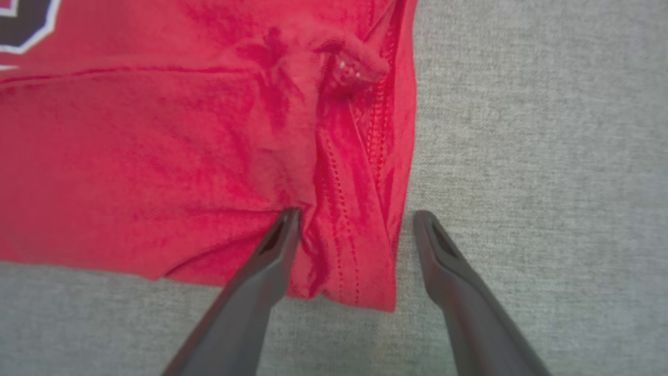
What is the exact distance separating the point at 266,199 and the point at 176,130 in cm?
3.9

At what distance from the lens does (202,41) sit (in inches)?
4.02

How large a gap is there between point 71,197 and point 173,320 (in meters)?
0.06

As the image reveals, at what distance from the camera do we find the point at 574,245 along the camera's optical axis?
0.308 feet

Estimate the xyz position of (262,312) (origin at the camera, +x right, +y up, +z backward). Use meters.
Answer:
(-0.018, -0.032, -0.074)

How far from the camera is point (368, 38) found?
10.0 centimetres

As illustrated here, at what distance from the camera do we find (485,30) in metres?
0.10

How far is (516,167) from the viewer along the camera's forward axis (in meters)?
0.10

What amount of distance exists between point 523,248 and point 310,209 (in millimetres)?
74

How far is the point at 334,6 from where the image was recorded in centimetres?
10.2

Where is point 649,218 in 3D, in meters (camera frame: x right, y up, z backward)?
(0.113, -0.011, -0.093)

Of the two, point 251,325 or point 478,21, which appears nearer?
point 251,325

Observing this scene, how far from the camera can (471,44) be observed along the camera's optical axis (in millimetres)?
102

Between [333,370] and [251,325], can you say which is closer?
[251,325]

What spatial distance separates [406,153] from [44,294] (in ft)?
0.46

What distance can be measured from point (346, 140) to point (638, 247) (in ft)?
0.36

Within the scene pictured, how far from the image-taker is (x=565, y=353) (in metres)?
0.09

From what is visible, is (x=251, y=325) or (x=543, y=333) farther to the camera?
(x=543, y=333)

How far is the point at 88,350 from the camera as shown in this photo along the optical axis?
0.10 metres

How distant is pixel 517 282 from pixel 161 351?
126 millimetres

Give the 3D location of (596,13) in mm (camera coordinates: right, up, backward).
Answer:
(102, 68, -102)
